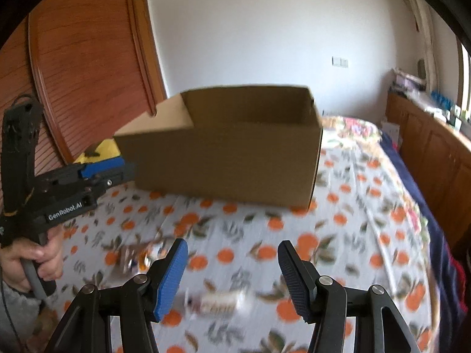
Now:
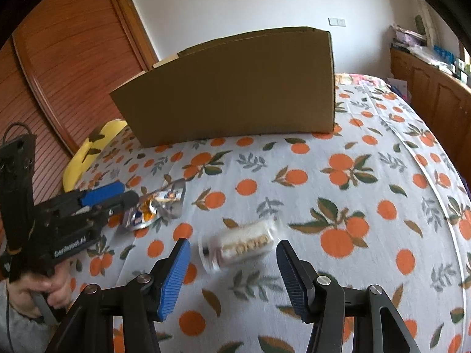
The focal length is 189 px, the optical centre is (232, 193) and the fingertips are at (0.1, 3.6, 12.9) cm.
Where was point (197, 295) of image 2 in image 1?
[181, 335]
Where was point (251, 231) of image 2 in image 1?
[224, 297]
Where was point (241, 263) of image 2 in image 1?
[215, 317]
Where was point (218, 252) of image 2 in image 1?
[198, 308]
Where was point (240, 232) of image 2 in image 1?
[216, 297]
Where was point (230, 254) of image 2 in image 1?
[207, 311]
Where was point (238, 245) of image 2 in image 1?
[213, 306]
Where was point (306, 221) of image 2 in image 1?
[268, 293]
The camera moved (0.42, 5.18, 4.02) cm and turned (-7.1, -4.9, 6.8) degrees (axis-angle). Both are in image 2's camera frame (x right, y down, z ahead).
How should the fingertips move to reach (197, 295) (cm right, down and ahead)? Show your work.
In image 1: (181, 335)
Lens distortion: too large to triangulate
Depth by eye: about 12.4 cm
Right of the camera: about -2.6 cm
Down from the camera: about 7.5 cm
From the fingertips = (right, down, depth) - fingertips = (-2.6, 7.5, 12.4) - (0.1, 3.6, 12.9) = (-2.7, 3.9, -0.5) cm
If I closed now, would that point be between the fingertips? no
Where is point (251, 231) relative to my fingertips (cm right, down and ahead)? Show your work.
In image 1: (224, 297)
Lens distortion: too large to triangulate
Depth by eye: about 13.1 cm
Right of the camera = (x - centre x) * depth / focal length = (251 - 232) * 13.1 / 189 = 1.3 cm
Down from the camera = (y - centre y) * depth / focal length = (231 - 193) * 13.1 / 189 = 2.6 cm
From the fingertips = (right, down, depth) - fingertips = (1.3, 2.6, 13.1) - (0.1, 3.6, 12.9) = (1.2, -1.0, 0.2) cm
If I closed now, would that point be between the fingertips? yes
